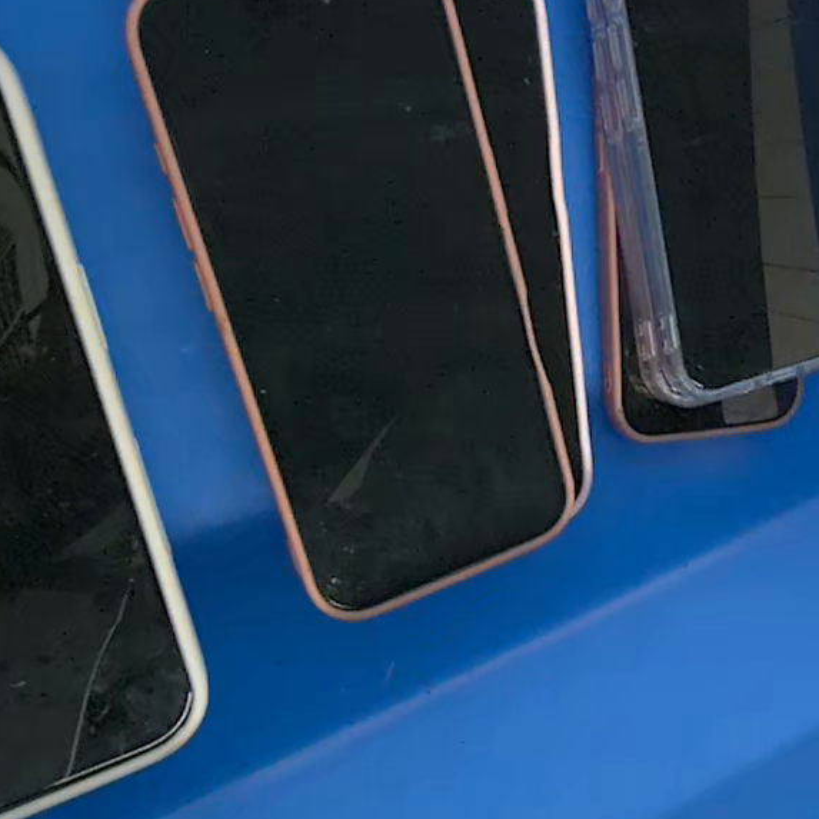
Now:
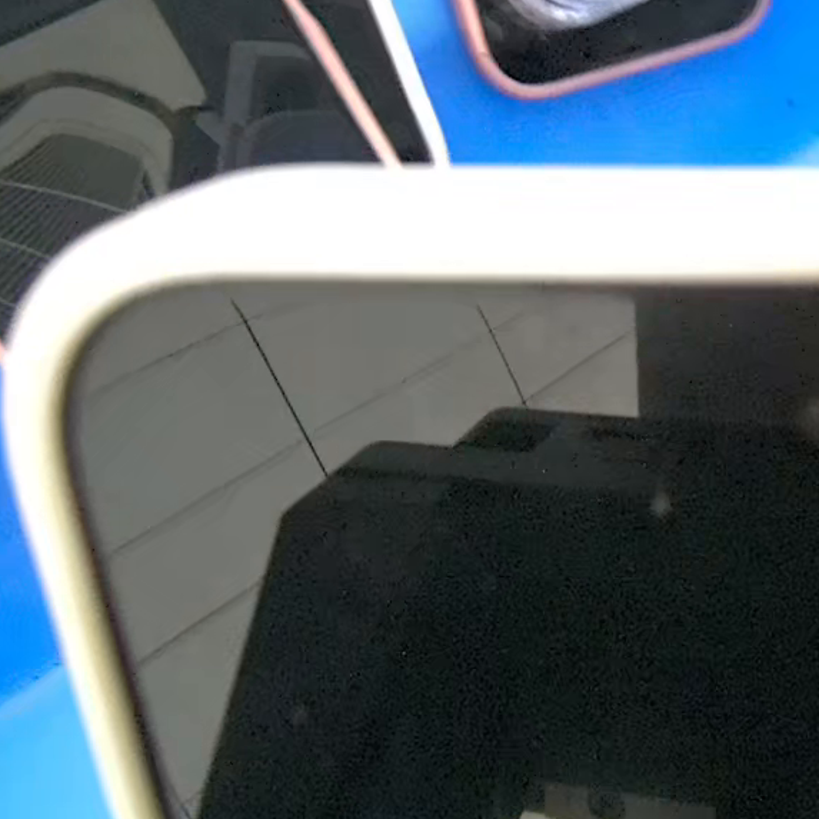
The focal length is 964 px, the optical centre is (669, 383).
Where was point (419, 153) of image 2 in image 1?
[563, 473]
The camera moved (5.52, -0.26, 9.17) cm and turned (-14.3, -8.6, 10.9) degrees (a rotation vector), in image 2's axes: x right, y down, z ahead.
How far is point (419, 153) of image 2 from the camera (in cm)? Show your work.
In image 1: (563, 473)
Lens distortion: small, but non-square pixels can throw off triangulation
Depth ~ 17.7 cm
